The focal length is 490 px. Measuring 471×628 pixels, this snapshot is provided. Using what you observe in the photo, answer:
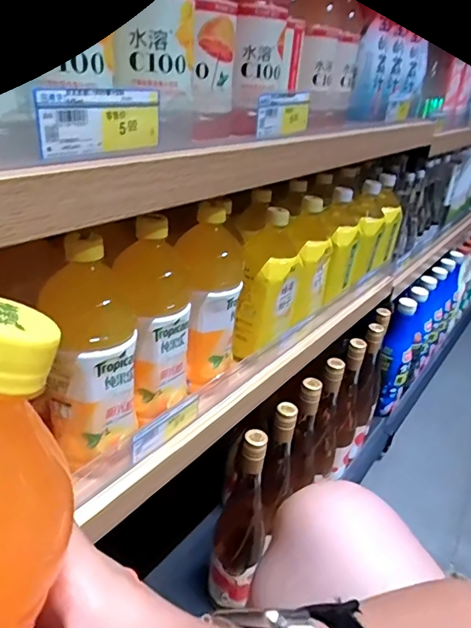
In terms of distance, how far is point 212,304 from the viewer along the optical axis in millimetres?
532

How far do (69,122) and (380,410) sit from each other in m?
1.000

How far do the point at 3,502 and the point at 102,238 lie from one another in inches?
11.60

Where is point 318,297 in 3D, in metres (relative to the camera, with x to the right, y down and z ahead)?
(0.128, -0.026, 0.746)

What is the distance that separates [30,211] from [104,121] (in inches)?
3.25

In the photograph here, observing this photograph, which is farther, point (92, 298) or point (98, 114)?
point (92, 298)

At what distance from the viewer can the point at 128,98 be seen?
32.4 centimetres

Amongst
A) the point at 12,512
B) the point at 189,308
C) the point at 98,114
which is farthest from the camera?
the point at 189,308

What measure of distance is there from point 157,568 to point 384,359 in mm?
631

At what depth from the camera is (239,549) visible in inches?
26.73

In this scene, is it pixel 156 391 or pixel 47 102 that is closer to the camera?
pixel 47 102

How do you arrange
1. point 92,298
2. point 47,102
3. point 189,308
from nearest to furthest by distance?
point 47,102 → point 92,298 → point 189,308

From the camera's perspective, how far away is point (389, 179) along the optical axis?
896 millimetres

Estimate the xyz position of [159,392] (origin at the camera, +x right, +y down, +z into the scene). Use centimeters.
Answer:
(-8.0, 8.2, 50.6)

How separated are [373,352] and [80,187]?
28.46 inches

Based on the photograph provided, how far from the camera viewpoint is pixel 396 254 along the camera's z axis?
1.057 meters

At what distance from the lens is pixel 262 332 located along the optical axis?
633 mm

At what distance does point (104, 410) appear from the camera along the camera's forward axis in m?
0.434

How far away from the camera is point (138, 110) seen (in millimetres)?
332

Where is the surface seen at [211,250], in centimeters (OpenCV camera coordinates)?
(-2.6, -6.8, 52.1)

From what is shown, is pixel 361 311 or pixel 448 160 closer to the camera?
pixel 361 311

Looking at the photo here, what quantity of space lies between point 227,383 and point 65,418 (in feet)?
0.847

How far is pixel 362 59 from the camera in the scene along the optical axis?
24.08 inches
